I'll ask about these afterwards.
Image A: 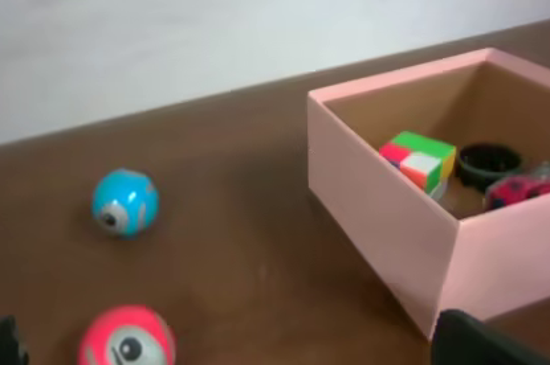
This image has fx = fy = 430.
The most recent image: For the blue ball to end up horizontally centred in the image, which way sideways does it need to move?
right
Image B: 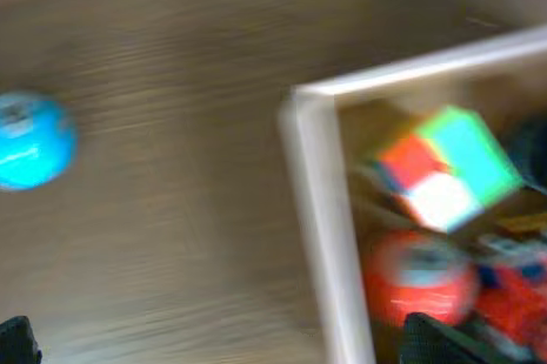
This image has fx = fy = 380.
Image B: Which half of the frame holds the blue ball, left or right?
left
